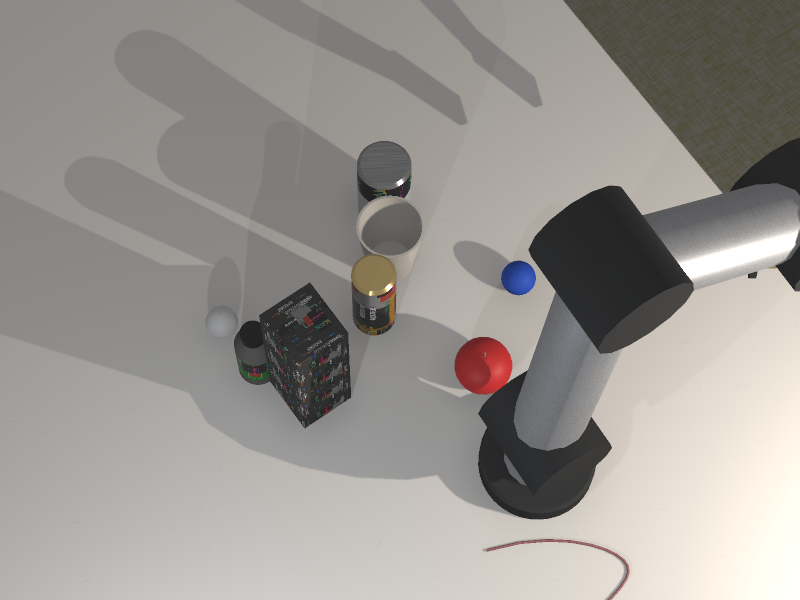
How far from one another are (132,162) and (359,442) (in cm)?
47.5

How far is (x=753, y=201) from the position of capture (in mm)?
1685

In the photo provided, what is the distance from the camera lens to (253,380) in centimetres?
214.0

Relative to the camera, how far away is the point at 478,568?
2.07m

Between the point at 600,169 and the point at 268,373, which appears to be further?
the point at 600,169

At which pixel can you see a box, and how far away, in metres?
[307, 354], 1.939 metres

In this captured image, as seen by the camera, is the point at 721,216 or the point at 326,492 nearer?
the point at 721,216

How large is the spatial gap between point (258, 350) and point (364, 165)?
0.852ft

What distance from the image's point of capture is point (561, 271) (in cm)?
159.7

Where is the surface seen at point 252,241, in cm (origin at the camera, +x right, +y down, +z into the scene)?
(-18.5, -7.3, 222.7)

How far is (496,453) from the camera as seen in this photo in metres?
2.09

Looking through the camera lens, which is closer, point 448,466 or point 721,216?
point 721,216

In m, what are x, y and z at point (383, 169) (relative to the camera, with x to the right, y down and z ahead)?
(-0.020, -0.157, 2.131)

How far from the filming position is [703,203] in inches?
65.73

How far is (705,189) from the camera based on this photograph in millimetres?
2261

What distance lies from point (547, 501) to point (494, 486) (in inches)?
2.51

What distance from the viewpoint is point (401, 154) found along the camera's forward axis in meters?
2.14

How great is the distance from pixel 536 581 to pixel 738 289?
45.4cm
